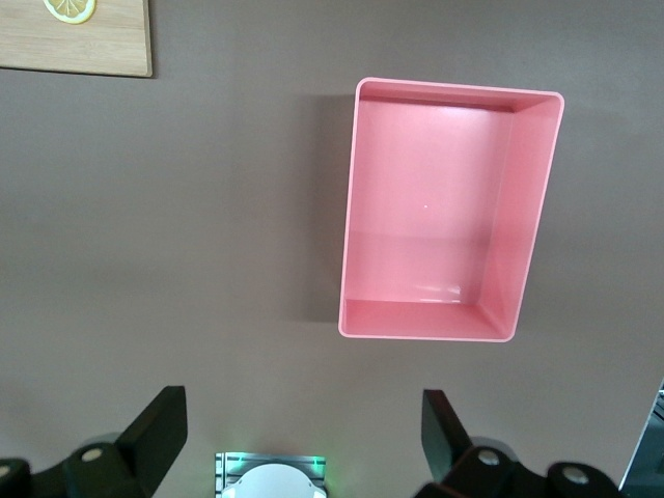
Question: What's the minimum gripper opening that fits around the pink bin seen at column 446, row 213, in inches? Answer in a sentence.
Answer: The estimated width of the pink bin seen at column 446, row 213 is 10.0 inches.

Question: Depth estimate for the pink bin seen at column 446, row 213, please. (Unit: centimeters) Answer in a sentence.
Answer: The pink bin seen at column 446, row 213 has a depth from the camera of 59.0 centimeters.

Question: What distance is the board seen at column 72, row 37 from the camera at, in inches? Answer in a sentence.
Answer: The distance between the lens and the board seen at column 72, row 37 is 19.3 inches.

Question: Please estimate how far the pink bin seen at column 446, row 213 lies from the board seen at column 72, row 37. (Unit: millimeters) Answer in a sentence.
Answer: A straight line from the pink bin seen at column 446, row 213 to the board seen at column 72, row 37 would be 539 millimeters long.

